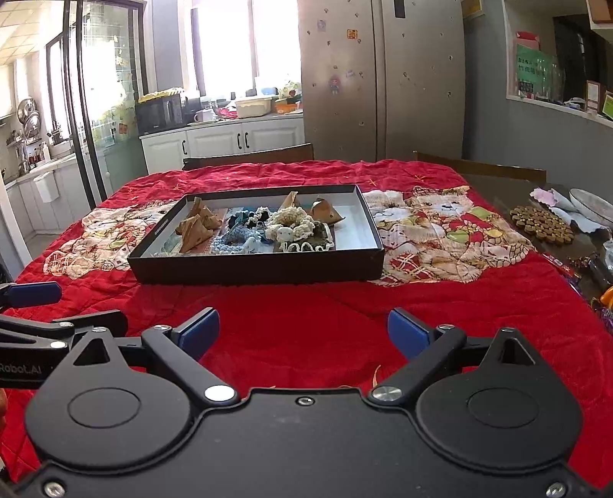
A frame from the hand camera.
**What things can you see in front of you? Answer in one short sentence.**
I can see a table with a red cloth, a shallow tray of small items, a microwave, white cabinets, a tall fridge and a window.

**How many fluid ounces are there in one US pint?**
There are 16 US fluid ounces in one US pint.

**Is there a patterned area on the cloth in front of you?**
Yes, the cloth has patterned areas on it.

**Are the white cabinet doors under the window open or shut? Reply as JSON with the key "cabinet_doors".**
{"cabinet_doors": "shut"}

**Compared with the blue scrunchie at (234, 238), is the point at (302, 91) farther from the camera? Write 1 for yes and 0 for no.**
1

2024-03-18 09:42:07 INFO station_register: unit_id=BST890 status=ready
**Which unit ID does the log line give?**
The unit ID is BST890.

